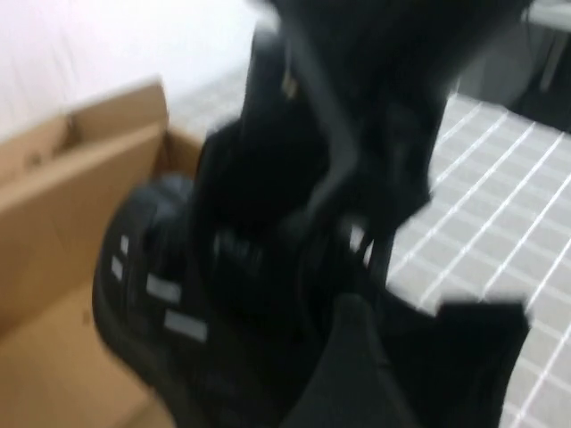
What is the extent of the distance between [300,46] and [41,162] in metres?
0.550

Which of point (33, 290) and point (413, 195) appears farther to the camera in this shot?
point (33, 290)

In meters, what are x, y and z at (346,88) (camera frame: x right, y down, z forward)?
(0.016, -0.035, 0.137)

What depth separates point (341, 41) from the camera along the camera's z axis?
13.6cm

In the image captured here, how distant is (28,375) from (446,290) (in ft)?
1.235

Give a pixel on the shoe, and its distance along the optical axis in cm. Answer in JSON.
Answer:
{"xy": [151, 303], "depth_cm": 20.9}

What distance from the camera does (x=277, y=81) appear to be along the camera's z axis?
16.2 cm

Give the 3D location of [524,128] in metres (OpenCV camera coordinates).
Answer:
(0.324, -0.131, 0.732)

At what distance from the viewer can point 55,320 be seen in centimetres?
48.2

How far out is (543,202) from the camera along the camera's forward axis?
61.8 centimetres

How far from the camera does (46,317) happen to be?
48.3 centimetres

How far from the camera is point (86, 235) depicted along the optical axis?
48.0 cm

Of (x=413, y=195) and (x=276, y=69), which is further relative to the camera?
(x=276, y=69)

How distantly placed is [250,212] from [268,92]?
39 millimetres

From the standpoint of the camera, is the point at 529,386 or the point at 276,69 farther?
the point at 529,386

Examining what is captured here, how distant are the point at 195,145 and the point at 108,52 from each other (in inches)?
9.56

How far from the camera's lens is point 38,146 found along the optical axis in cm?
61.7

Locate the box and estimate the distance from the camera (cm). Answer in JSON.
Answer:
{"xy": [80, 178], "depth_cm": 44.9}

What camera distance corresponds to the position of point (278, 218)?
6.82 inches
